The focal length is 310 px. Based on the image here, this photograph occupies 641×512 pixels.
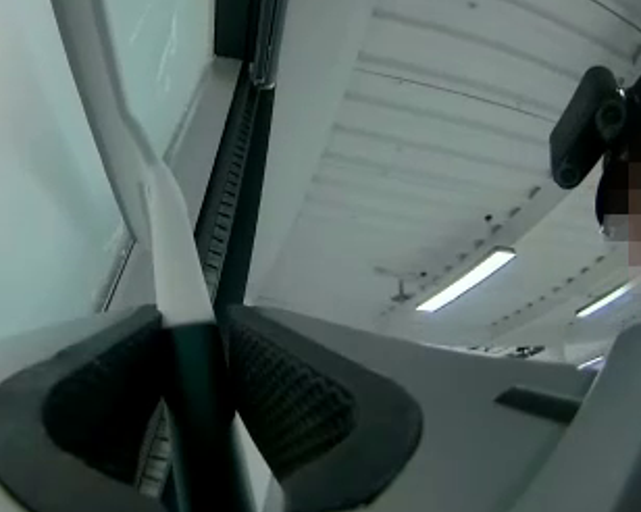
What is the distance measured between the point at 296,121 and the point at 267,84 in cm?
110.5

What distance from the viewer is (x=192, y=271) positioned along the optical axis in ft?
0.350

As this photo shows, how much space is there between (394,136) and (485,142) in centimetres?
61.3

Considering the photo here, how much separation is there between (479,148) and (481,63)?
1.932 feet

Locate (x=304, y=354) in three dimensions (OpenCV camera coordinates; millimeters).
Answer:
(-3, 25, 82)

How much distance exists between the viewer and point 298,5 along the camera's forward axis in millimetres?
947

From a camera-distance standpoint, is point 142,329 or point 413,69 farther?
point 413,69

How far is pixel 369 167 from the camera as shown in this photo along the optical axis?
2.007m

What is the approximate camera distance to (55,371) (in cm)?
5.8

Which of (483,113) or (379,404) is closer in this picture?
(379,404)

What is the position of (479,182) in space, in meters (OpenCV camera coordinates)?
(1.113, -0.444, 2.207)

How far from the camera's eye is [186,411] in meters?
0.096

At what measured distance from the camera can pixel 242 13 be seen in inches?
14.54

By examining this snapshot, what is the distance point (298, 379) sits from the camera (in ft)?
0.276

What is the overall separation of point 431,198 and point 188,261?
93.69 inches

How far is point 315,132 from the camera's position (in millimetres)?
1593
